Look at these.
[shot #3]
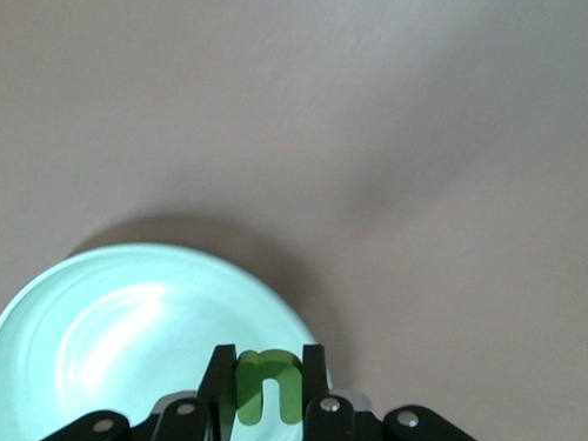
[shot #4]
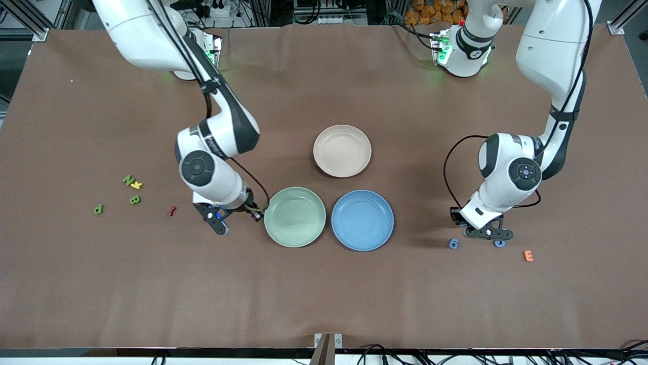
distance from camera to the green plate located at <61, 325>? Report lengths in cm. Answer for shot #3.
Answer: About 24.4 centimeters
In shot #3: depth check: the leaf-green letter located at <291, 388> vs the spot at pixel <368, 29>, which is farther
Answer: The spot at pixel <368, 29>
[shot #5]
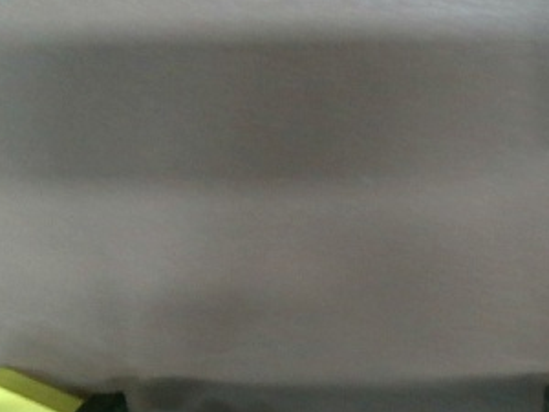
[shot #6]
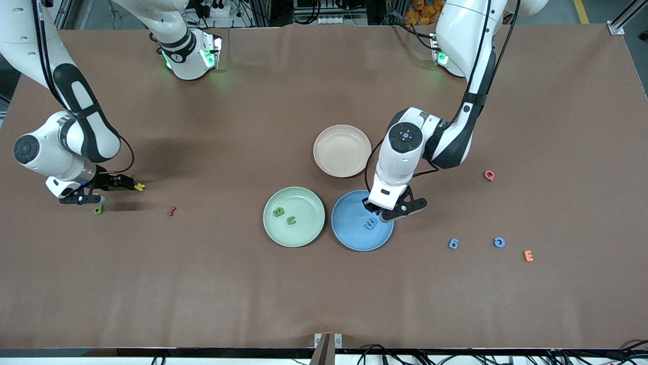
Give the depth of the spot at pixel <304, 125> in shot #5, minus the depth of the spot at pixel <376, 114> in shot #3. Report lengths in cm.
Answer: -9.2 centimeters
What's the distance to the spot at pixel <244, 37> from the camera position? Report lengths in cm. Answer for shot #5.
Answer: About 13.6 centimeters
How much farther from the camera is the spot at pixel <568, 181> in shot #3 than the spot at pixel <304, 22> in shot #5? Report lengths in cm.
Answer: 10.0 centimeters
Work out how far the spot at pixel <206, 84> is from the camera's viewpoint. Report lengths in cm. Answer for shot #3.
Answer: About 23.0 centimeters
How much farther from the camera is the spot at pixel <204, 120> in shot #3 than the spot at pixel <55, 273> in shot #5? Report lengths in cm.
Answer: 7.8 centimeters
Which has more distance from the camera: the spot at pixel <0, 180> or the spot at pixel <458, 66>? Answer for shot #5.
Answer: The spot at pixel <0, 180>
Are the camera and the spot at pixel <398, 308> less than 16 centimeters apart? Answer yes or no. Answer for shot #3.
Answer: No
